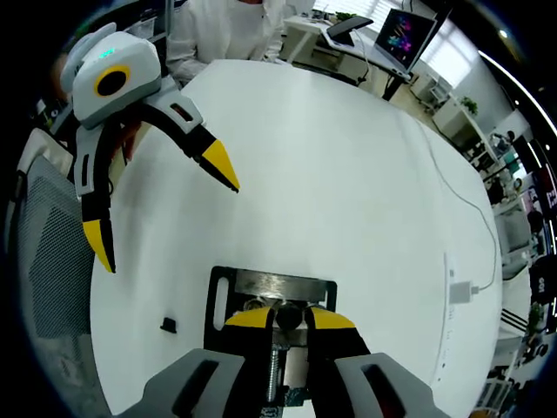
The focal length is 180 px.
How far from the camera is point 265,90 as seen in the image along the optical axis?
0.303 metres

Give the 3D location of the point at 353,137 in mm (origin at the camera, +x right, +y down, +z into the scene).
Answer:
(123, -153, 298)

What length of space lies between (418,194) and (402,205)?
69mm

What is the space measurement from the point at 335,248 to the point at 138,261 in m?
0.237

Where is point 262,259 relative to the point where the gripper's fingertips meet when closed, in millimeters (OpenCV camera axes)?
(-30, -20, 68)

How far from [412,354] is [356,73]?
9.596ft

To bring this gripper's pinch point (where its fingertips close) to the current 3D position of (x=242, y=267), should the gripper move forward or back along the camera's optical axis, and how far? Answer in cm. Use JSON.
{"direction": "forward", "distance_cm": 6.0}

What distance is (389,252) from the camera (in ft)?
0.753

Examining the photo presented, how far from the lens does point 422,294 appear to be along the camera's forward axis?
21.8 cm

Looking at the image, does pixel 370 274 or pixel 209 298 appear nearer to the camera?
pixel 209 298

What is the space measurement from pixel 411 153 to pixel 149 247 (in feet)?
1.675

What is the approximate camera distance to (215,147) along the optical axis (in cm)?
13.7

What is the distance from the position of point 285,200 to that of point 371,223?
4.84 inches

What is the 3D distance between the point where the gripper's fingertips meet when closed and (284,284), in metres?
0.025

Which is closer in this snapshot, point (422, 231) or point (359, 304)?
point (359, 304)

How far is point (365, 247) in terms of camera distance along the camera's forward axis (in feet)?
0.734

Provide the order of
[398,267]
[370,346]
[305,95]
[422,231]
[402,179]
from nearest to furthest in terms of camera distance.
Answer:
[370,346] < [398,267] < [422,231] < [402,179] < [305,95]

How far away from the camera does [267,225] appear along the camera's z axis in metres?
0.208

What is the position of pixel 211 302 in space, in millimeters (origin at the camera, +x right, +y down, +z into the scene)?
(-76, 83, 163)

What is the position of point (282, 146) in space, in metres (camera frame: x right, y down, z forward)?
(-0.006, -0.108, 0.253)

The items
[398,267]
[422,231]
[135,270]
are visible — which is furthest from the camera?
[422,231]

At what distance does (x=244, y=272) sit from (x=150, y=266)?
119mm

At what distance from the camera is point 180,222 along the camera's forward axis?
18.7cm

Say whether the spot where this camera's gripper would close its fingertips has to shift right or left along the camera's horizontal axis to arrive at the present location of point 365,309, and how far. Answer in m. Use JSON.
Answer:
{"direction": "right", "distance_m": 0.094}

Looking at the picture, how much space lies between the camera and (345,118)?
1.036ft

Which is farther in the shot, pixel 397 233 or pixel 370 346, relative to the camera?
pixel 397 233

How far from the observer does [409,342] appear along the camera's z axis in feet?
0.612
